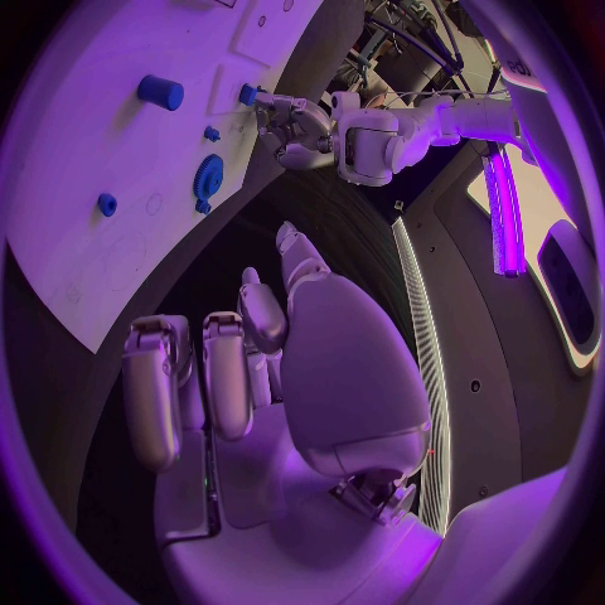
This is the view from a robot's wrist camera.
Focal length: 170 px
> How much farther off is point (x=437, y=192) than the blue gear at (x=208, y=174), in metres?
1.61
> From where the camera sits, does point (x=434, y=342) lie nearer than point (x=411, y=293)?
yes
> Q: distance between point (x=364, y=271) and the blue gear at (x=208, y=174), in metres?
1.27
> Point (x=393, y=252) — depth, in metres?
2.06
> What is the depth value of point (x=364, y=271), in metres?
1.28
